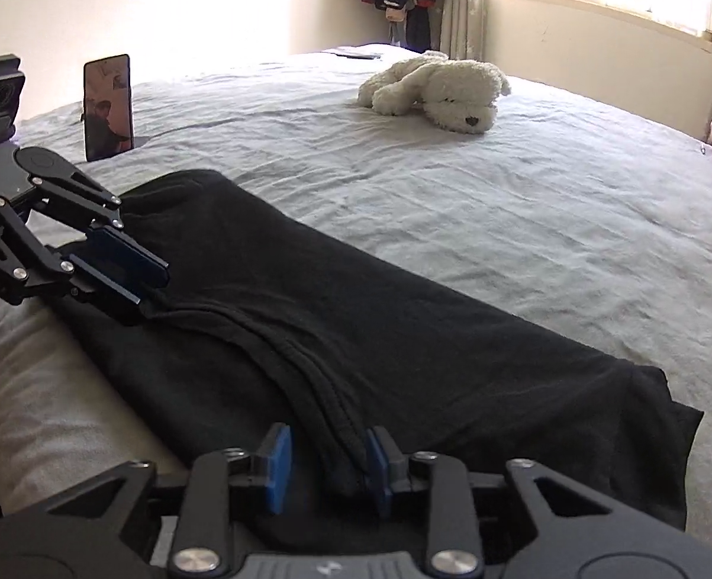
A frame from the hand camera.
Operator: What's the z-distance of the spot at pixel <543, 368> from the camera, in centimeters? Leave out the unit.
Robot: 20.8
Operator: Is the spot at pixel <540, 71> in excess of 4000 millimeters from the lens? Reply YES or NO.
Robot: NO
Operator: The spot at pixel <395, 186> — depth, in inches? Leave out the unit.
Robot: 17.1
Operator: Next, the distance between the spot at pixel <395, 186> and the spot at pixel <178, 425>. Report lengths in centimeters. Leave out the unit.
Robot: 32.6
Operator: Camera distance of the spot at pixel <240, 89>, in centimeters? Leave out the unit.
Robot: 92.6
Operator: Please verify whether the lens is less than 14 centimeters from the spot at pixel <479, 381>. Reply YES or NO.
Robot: NO
